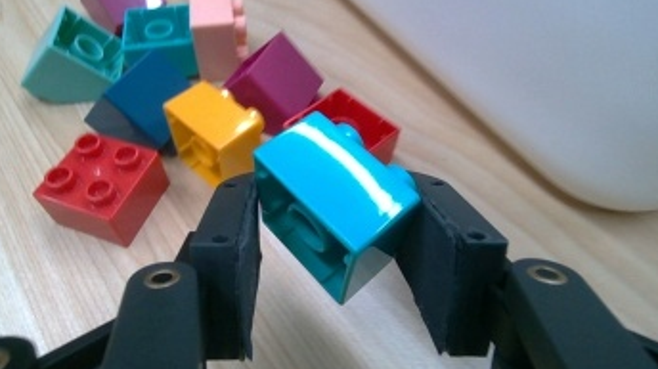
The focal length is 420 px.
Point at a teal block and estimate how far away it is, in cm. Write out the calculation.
Location: (77, 58)
Endpoints: (53, 100), (99, 27)
Size in the image = sqrt((99 - 53)^2 + (100 - 27)^2) = 86 px
Actual size: about 4.1 cm
Distance from the camera = focal length * actual size / size in the image = 420 * 4.1 / 86 = 20.0 cm
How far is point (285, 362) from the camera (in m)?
0.126
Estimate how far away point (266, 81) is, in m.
0.163
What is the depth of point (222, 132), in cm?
14.0
